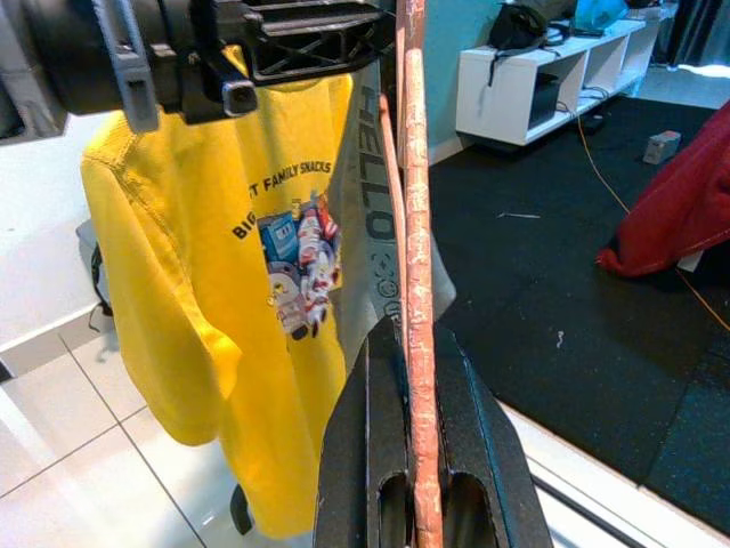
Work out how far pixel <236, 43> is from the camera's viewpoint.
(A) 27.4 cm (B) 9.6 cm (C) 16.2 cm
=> (C)
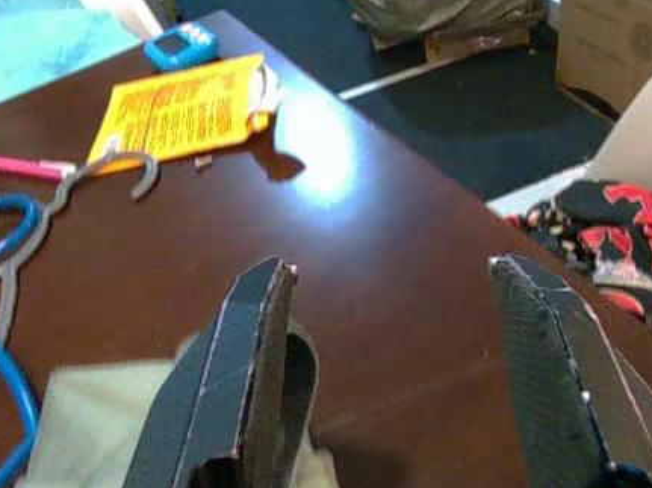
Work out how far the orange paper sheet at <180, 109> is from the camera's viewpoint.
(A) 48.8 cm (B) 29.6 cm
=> (A)
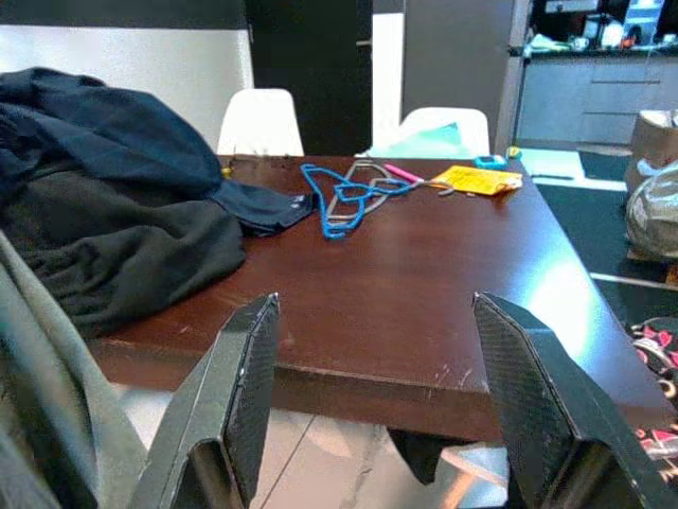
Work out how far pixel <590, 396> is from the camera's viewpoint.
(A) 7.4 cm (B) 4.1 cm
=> (A)
